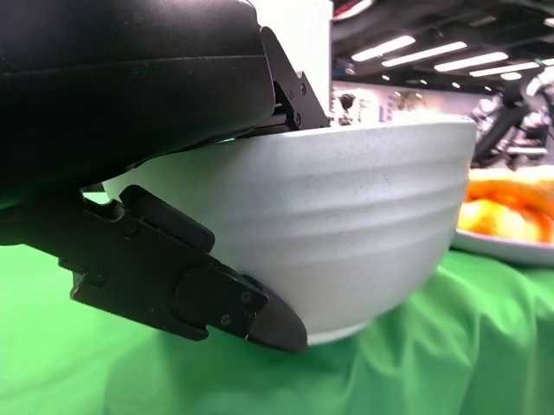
**Question:** Which sits further from the lens, the point at (261,399) or the point at (532,351)?
**Answer:** The point at (532,351) lies farther out.

**Question:** Which sits further from the lens, the point at (505,26) or the point at (80,67)?
**Answer:** The point at (505,26) lies farther out.

**Question:** Which sits further from the lens, the point at (205,379) or the point at (239,325)?
**Answer:** The point at (205,379) lies farther out.

**Question:** How far away does the point at (415,386) sit from the point where this was shot in cm?
**Answer:** 16.5 cm or so.

